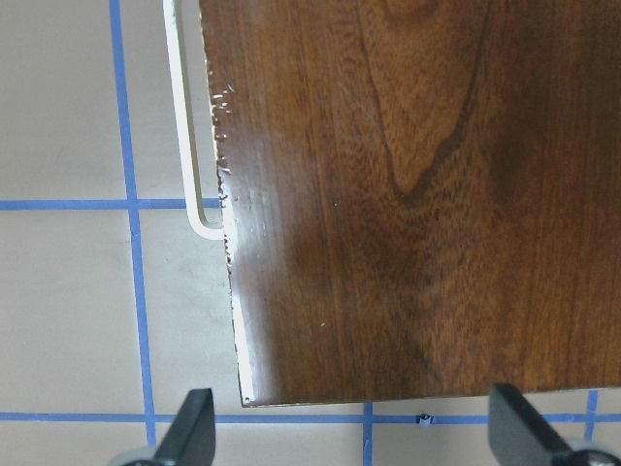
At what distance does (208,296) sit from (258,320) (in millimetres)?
234

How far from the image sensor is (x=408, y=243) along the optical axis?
24.4 cm

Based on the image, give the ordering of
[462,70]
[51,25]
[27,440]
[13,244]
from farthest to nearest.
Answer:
[27,440] > [13,244] > [51,25] > [462,70]

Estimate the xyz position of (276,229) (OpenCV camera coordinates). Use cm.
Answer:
(-2.0, -0.3, 24.3)

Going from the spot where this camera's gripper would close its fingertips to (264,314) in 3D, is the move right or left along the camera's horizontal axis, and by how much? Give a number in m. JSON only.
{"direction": "left", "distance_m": 0.040}

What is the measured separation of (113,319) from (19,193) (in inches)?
6.30

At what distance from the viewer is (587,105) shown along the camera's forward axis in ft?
0.754

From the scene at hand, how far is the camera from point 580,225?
242 mm

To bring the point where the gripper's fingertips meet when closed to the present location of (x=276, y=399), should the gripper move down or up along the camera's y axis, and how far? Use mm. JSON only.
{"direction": "down", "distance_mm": 38}

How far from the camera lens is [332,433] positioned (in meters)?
0.498

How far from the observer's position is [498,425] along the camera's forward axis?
13.8 cm

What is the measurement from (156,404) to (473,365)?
37.3 cm

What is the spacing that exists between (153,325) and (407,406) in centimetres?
28.7

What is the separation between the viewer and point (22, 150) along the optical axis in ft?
1.481

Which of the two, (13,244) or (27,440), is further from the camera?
(27,440)

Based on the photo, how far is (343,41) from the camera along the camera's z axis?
0.741ft

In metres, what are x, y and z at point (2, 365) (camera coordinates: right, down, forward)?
(-0.342, 0.144, 0.493)

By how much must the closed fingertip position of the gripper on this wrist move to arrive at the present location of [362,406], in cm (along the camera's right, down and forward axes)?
(4.2, 13.0, 33.2)

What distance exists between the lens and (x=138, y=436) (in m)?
0.503

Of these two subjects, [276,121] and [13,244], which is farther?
[13,244]

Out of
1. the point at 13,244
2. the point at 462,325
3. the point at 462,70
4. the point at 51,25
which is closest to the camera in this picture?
the point at 462,70

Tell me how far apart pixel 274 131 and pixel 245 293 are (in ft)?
0.294

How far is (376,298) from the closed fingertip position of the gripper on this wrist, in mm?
96

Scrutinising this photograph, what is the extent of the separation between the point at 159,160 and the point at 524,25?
13.57 inches

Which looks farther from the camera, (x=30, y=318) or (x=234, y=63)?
(x=30, y=318)

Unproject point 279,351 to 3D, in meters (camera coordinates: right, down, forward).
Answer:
(-0.019, 0.067, 0.257)

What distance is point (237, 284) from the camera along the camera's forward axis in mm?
249
